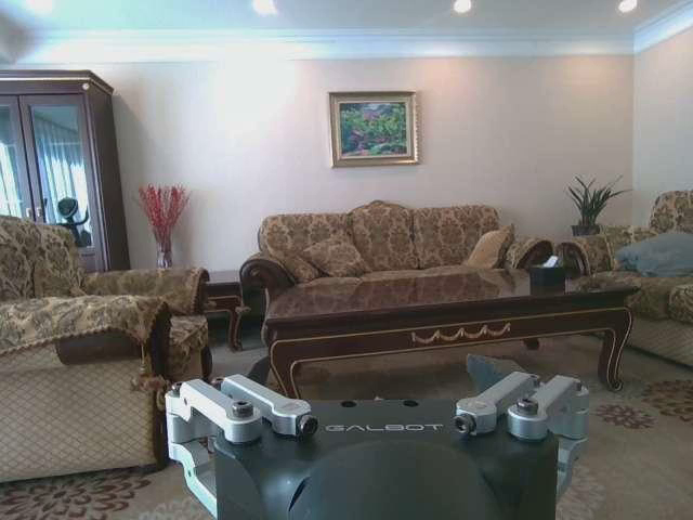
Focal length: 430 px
Which one is closer up, the spot at [349, 90] or the spot at [289, 295]? Answer: The spot at [289, 295]
From the spot at [226, 107], how far is the spot at [672, 216]? Answer: About 11.3 feet
Say which is nearer to the lens: the spot at [226, 107] or the spot at [672, 216]. Answer: The spot at [672, 216]
I'm wondering how far the spot at [571, 286] is from the spot at [349, 90]. Answer: About 8.4 feet
At what distance from the camera does the spot at [252, 212] appear? Answer: About 12.2 feet
camera to the spot at [4, 182] distance pls Answer: About 10.2 feet
What's the range from the camera to the spot at [571, 286]? Answer: About 6.8 feet
